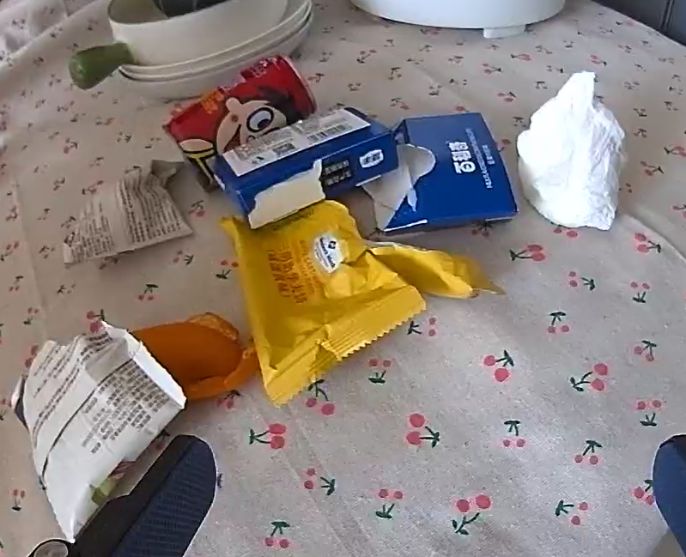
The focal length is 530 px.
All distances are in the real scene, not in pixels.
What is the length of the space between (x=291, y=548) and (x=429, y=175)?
18.9 centimetres

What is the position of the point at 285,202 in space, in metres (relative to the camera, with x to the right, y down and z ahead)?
(-0.030, -0.039, 0.267)

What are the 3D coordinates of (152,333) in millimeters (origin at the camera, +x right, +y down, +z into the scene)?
(-89, 25, 233)

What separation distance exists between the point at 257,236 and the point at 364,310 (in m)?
0.085

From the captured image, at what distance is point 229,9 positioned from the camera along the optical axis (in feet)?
1.107

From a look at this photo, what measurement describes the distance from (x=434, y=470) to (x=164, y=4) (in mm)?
381

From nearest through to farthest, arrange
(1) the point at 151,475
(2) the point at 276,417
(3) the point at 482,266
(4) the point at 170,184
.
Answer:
(1) the point at 151,475 < (2) the point at 276,417 < (3) the point at 482,266 < (4) the point at 170,184

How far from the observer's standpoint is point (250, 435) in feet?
0.731

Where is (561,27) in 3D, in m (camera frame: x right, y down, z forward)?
(0.191, -0.235, 0.415)

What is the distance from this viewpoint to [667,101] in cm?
33.2

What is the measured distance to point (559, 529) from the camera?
0.174 m

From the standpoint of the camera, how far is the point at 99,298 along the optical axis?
0.918 ft

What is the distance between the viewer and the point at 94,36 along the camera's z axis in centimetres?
46.6

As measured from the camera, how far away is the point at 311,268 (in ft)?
0.847

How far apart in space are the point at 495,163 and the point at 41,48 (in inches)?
18.21

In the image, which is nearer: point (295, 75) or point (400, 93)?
point (295, 75)

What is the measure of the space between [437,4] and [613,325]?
0.304 metres

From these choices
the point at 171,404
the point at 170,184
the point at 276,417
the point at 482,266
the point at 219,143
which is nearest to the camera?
the point at 171,404

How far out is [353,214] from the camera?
28.7 centimetres

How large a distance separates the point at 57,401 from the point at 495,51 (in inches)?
15.41

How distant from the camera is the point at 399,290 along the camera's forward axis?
0.718 ft

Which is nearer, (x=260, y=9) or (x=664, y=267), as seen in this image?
(x=664, y=267)

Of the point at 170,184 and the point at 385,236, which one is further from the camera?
the point at 170,184
